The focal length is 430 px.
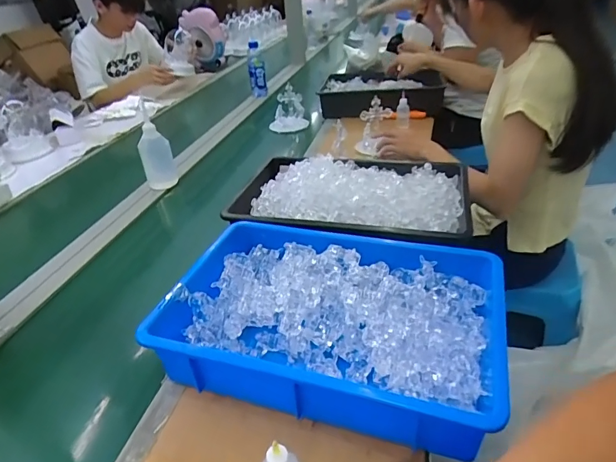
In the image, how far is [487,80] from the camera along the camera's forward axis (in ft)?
4.492

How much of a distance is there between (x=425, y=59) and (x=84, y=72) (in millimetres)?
1565

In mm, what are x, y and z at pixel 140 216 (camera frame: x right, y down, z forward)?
(-415, -36, 1054)

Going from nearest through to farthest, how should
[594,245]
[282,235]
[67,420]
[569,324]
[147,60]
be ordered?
[282,235] < [67,420] < [569,324] < [594,245] < [147,60]

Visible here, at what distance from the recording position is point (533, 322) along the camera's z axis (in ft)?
3.644

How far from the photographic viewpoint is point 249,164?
5.795 feet

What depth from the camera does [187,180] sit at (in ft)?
3.801

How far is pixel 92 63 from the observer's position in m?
1.966

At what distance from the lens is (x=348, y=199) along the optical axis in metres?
0.704

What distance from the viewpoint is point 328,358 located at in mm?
537

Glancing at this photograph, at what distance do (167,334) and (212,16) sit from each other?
7.513 feet

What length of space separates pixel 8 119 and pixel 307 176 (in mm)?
1172

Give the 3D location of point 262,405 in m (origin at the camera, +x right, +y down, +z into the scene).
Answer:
(-0.055, 0.211, 0.516)

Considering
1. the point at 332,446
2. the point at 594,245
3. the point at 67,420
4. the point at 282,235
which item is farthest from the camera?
the point at 594,245

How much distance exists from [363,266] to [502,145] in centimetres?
44.3

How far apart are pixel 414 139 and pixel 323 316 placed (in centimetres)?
66.1

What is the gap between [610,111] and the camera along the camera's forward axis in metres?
0.809

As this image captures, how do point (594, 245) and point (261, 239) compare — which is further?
point (594, 245)

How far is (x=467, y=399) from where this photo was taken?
440 millimetres

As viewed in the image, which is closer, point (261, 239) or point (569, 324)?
point (261, 239)

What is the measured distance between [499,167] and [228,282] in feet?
1.963

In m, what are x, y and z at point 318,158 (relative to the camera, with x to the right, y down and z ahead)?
(0.019, -0.137, 0.805)

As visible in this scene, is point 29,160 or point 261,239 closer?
point 261,239
